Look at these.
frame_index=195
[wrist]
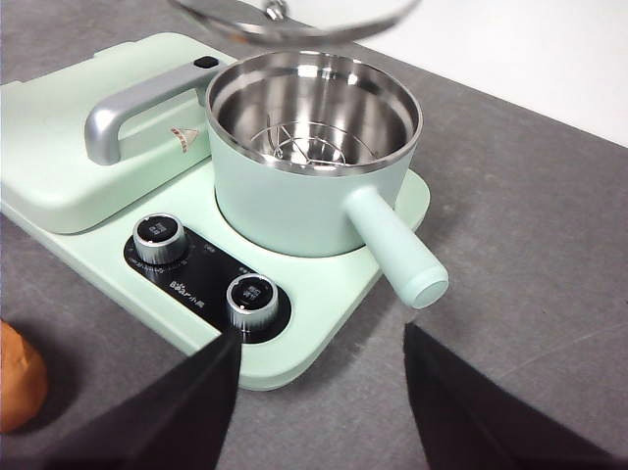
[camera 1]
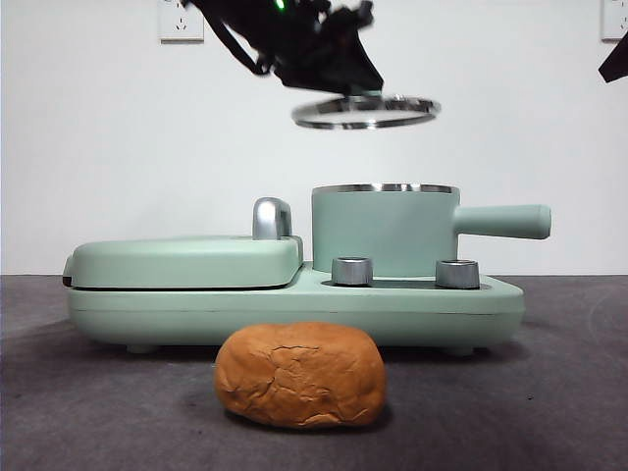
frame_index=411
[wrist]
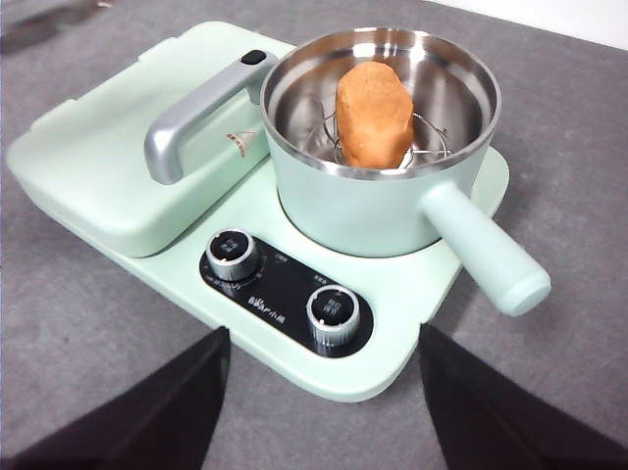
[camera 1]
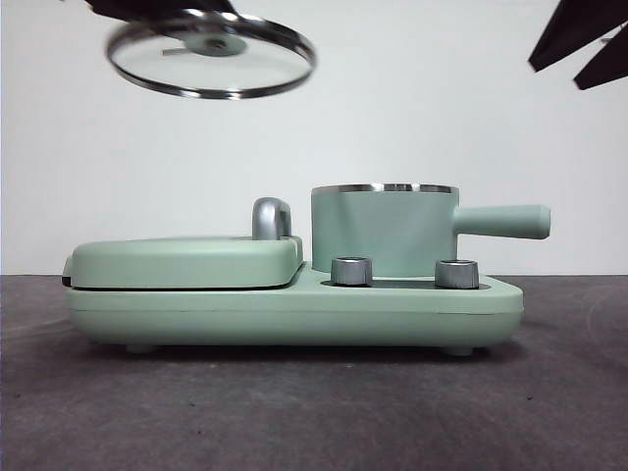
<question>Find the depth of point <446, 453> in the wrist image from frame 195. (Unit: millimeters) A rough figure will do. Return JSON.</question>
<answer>{"result_mm": 92}</answer>
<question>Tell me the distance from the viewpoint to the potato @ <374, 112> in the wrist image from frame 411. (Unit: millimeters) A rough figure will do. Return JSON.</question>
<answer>{"result_mm": 290}</answer>
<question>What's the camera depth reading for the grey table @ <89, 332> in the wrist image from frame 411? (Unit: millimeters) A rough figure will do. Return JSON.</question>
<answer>{"result_mm": 351}</answer>
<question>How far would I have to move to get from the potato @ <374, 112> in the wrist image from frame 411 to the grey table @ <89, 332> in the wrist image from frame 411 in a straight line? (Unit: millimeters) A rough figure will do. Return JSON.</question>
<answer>{"result_mm": 277}</answer>
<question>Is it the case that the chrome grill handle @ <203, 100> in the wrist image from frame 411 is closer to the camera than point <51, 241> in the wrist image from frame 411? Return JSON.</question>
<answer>{"result": true}</answer>
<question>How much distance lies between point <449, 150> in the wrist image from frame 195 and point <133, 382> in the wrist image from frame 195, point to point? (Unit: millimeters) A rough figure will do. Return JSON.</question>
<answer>{"result_mm": 431}</answer>
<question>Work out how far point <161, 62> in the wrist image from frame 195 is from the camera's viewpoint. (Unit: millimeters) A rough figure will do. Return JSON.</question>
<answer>{"result_mm": 445}</answer>
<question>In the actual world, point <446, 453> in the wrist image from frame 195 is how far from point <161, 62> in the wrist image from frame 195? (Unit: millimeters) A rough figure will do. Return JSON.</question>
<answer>{"result_mm": 455}</answer>
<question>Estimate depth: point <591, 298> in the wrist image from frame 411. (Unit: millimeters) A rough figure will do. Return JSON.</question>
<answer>{"result_mm": 352}</answer>
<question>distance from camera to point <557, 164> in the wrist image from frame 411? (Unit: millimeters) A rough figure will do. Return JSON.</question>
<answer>{"result_mm": 443}</answer>
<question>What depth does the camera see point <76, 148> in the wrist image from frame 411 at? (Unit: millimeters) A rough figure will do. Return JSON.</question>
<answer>{"result_mm": 352}</answer>
